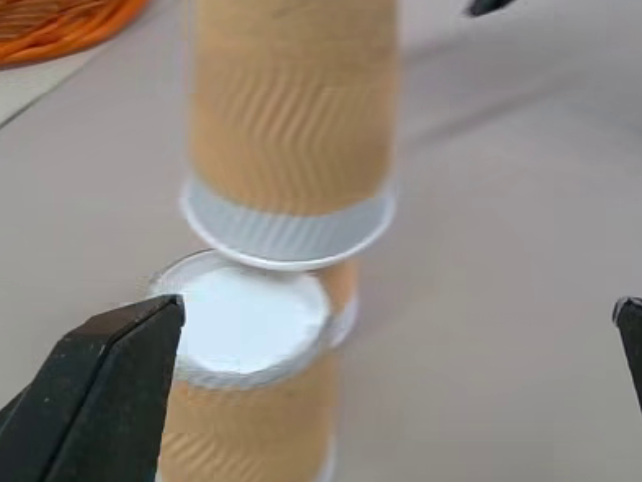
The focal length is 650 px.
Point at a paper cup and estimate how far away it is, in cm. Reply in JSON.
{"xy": [296, 26], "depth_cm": 14.9}
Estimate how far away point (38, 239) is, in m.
0.307
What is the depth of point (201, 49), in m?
0.163
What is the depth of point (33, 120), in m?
0.370
